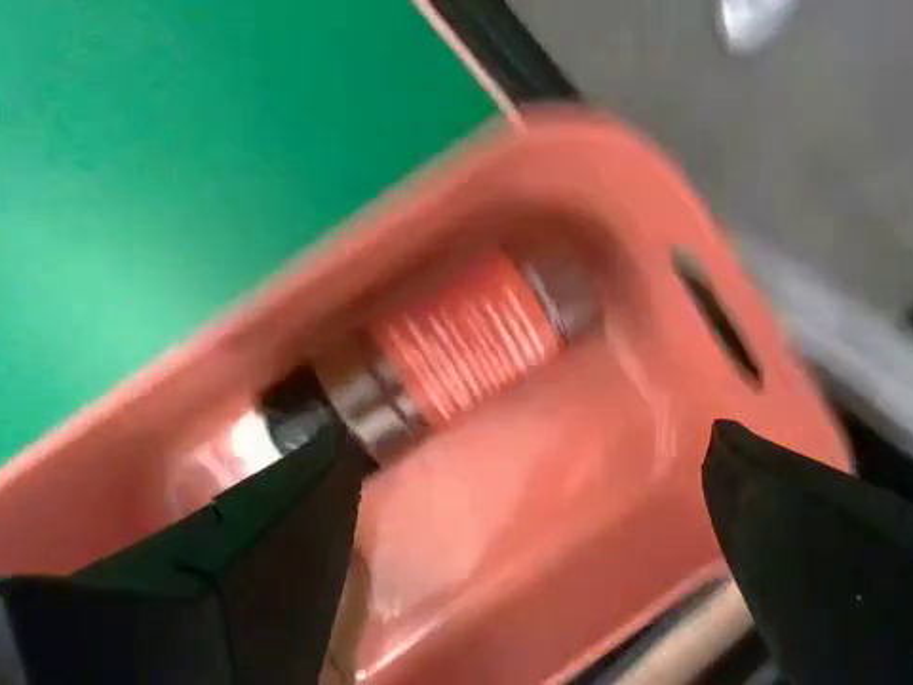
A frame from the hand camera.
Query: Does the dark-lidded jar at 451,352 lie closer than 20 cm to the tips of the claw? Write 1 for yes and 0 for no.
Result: 1
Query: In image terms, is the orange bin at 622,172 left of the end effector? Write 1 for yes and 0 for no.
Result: 0
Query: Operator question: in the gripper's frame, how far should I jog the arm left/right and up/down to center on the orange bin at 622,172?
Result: The gripper should go 2.9 cm to the right and 4.4 cm up.
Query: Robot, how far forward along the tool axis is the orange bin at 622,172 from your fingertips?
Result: I'd say 7.3 cm.
